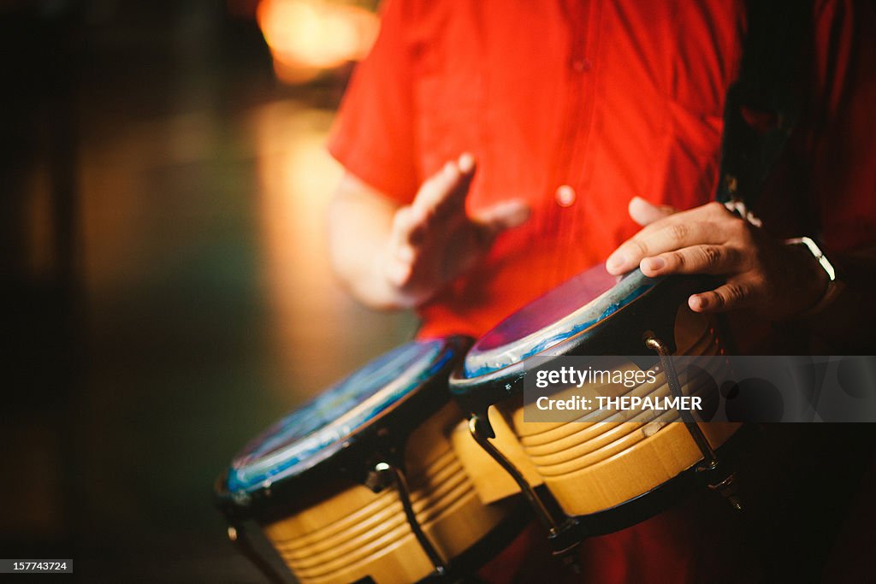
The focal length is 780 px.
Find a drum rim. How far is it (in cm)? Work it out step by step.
Position in the image: (588, 341)
Endpoints: (454, 399), (713, 284)
Size in the image = √((713 − 454)² + (399 − 284)²) = 283 px
True size ≈ 17.3 cm
Distance from the camera = focal length × true size ÷ size in the image = 780 × 17.3 ÷ 283 = 47.7 cm
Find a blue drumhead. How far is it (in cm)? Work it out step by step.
Position in the image: (334, 416)
Endpoints: (227, 486), (445, 343)
Size in the image = √((445 − 227)² + (486 − 343)²) = 261 px
True size ≈ 19.2 cm
Distance from the camera = focal length × true size ÷ size in the image = 780 × 19.2 ÷ 261 = 57.4 cm
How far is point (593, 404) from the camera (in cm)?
49.1
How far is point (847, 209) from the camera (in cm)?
57.2
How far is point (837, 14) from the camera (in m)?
0.57
